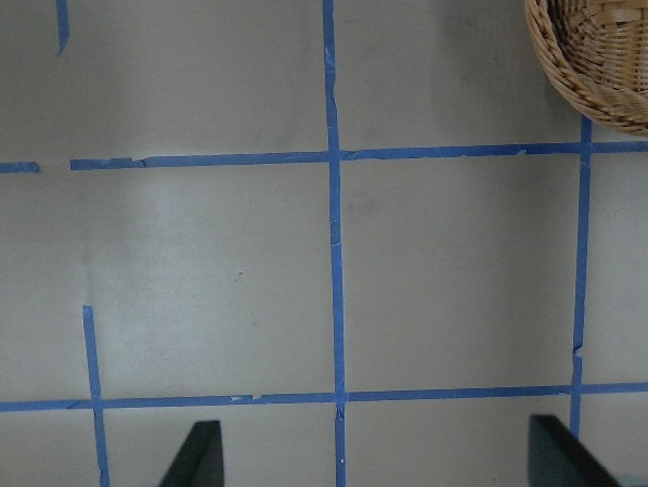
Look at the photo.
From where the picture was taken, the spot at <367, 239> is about 48.2 centimetres away.
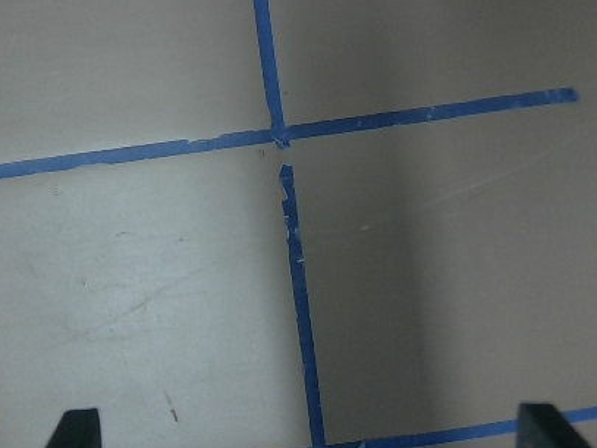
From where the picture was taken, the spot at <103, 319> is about 48.3 centimetres away.
